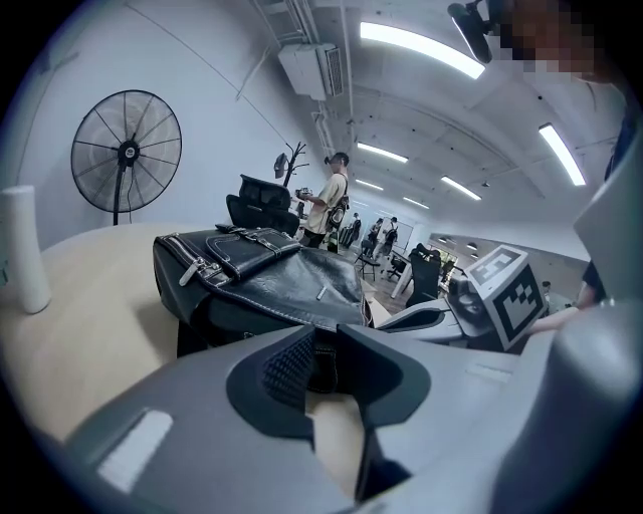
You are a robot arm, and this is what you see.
Depth check: is the surface at <423, 165> in front of the surface at <417, 321> from the camera's point of view? Answer yes or no.
no
Depth reading at the surface at <281, 239>?
Close to 0.30 m.
Depth check: is the surface at <397, 303> in front of the surface at <393, 140> from the camera's point of view? Answer yes or no.
yes
When you look at this photo, can you tell me which of the two, the surface at <280, 136> or the surface at <379, 280>, is positioned farther away from the camera that took it?
The surface at <379, 280> is the more distant one.
Give me the direct distance from the surface at <280, 136> to the surface at <397, 303>.
My estimate is 3.64 m.
